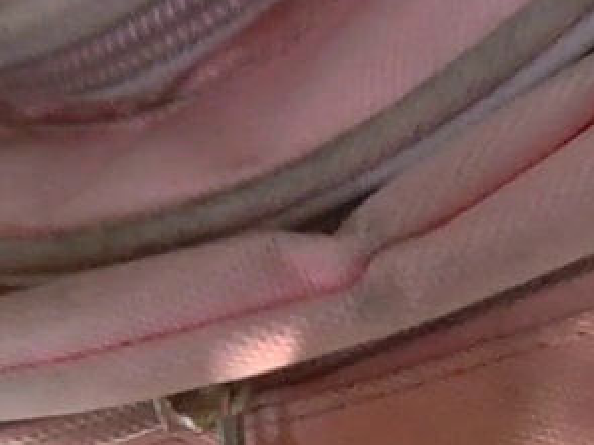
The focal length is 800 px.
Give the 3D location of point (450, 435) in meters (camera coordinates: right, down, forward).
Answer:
(0.018, 0.025, 0.093)

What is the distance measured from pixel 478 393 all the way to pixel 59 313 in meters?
0.049

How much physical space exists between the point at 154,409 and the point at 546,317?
0.155 ft

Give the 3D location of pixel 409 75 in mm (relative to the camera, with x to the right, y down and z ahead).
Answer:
(12, -16, 90)

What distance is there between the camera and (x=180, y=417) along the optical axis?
0.092 meters

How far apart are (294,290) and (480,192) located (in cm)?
2.3

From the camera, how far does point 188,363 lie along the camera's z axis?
0.278 ft

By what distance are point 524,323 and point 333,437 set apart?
26 mm

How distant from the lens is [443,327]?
0.310ft

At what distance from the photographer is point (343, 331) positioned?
0.275 feet

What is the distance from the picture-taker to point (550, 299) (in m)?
0.095

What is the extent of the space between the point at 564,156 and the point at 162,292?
0.146 ft

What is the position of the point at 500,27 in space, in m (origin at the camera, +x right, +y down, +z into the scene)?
(0.022, -0.021, 0.090)

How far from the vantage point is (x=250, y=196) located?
0.090 meters

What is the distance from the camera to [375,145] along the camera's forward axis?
0.090 meters

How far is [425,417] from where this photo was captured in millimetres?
94

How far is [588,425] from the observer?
0.090 meters
